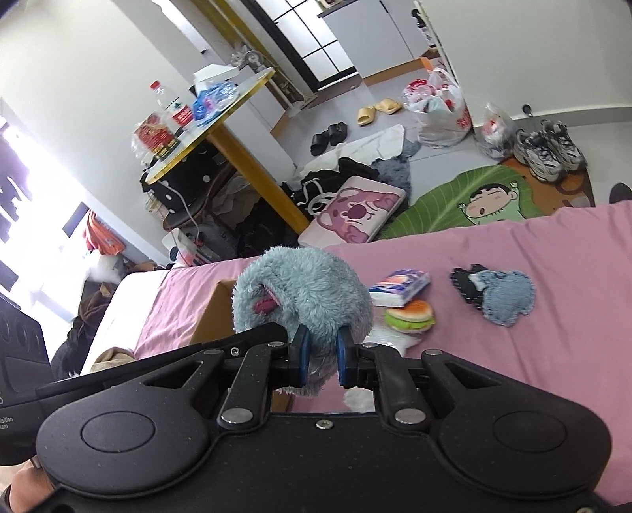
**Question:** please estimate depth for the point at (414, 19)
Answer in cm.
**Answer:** 153.1 cm.

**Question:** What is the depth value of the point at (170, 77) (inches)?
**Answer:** 45.9 in.

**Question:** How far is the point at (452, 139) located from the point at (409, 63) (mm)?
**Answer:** 1267 mm.

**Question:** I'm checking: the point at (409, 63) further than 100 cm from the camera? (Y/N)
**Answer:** Y.

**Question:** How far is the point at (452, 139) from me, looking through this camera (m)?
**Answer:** 1.146 m.

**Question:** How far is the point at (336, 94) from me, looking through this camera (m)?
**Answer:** 2.437 m.

